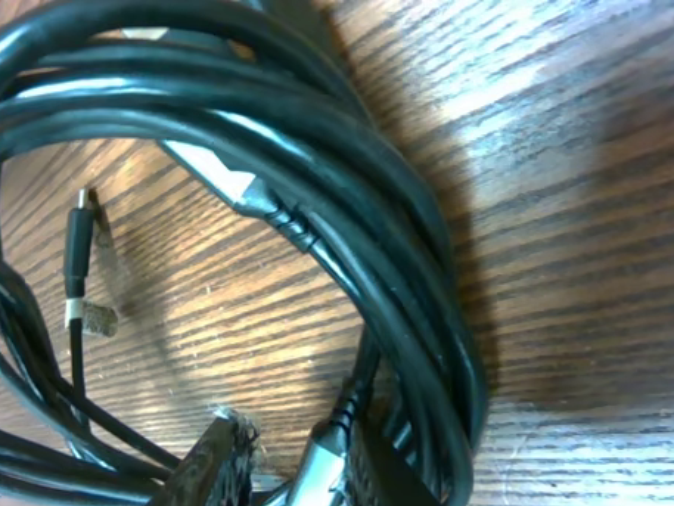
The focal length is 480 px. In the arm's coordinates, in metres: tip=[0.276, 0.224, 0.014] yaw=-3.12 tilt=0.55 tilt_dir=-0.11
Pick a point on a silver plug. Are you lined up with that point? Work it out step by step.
Silver plug: at (316, 452)
Where the gripper would land: (321, 418)
Gap right in the picture: about 0.000 m
Gap up in the picture: about -0.008 m
Picture right, in the arm's axes = (cos(yaw), sin(yaw)) = (cos(-3.12), sin(-3.12)) = (-1.000, -0.022)
Picture up, in the arm's axes = (-sin(yaw), cos(yaw)) = (0.022, -1.000)
Move = gap right * picture right + gap up * picture up = 0.000 * (-1.000, -0.022) + (-0.008) * (0.022, -1.000) = (0.000, 0.008) m
New position = tip + move = (0.276, 0.224) + (0.000, 0.008) = (0.276, 0.232) m
Length of the move = sqrt(0.000^2 + 0.008^2) = 0.008 m
Lined up (within 0.02 m)? 0.008 < 0.02, so yes
